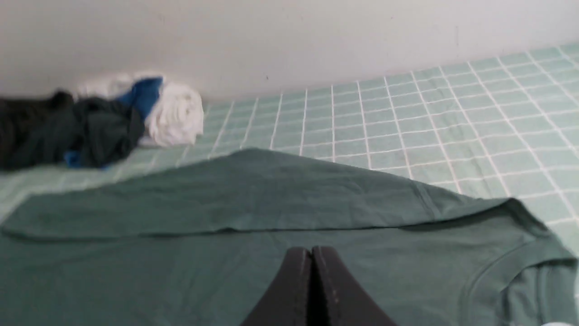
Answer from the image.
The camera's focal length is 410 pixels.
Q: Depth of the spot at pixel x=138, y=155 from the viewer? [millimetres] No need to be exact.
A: 731 mm
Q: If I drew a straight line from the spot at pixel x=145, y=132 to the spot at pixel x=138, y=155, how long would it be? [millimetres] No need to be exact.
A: 43 mm
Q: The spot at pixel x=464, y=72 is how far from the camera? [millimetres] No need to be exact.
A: 717 mm
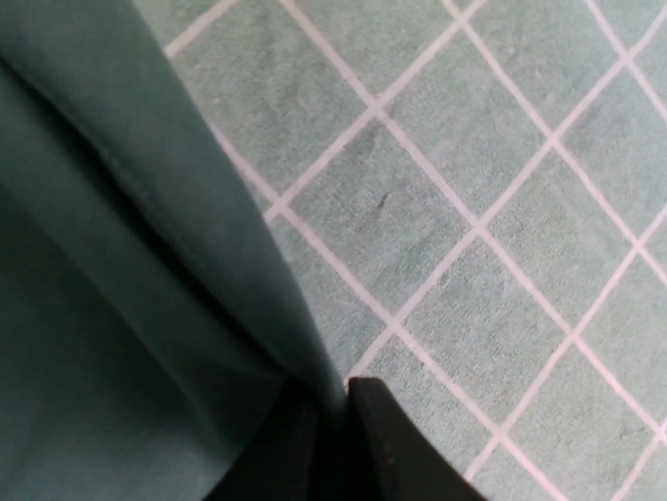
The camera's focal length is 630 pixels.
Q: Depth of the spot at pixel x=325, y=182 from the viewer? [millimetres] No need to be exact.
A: 171 mm
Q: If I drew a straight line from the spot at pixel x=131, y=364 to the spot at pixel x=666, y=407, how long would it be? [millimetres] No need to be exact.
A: 176 mm
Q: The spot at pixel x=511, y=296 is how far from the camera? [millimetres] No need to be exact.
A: 192 mm
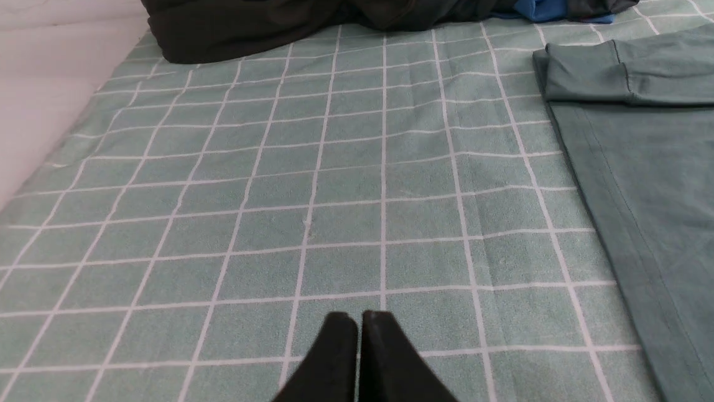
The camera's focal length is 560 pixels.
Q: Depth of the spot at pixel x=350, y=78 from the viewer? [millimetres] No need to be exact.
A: 513 mm
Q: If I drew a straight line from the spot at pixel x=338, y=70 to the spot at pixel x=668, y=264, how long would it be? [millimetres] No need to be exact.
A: 332 mm
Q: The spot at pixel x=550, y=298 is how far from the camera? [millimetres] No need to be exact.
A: 286 mm
